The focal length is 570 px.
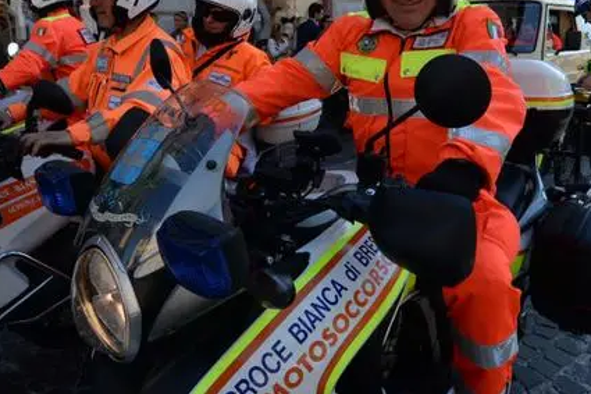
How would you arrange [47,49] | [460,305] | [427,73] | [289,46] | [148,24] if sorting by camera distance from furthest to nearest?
1. [289,46]
2. [47,49]
3. [148,24]
4. [460,305]
5. [427,73]

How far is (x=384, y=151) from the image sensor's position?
5.82ft

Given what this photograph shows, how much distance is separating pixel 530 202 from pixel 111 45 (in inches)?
95.8

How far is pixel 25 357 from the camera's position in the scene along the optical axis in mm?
3451

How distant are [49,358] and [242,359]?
2.46m

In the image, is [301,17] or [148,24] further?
[301,17]

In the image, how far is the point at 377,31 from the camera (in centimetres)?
213

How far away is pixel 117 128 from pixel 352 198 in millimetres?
944

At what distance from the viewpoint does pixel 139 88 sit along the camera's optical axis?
284cm

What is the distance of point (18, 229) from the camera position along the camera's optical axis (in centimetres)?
253

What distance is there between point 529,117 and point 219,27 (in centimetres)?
204

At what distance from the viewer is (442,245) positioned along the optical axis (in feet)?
3.58

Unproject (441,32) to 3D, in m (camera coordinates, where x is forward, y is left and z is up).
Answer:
(2.03, -0.55, 0.62)

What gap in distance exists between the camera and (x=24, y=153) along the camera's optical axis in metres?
2.47

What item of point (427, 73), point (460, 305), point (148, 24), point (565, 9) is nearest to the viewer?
point (427, 73)

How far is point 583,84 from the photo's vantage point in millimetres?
6188

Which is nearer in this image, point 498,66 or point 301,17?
point 498,66

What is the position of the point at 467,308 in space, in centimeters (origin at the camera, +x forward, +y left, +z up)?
(186, -57, -36)

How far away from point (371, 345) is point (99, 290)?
76 cm

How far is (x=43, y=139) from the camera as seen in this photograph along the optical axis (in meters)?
2.51

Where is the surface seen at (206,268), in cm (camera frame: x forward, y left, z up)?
(115, 17, -13)

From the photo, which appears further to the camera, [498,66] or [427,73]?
[498,66]

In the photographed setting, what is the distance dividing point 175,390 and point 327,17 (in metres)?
11.4
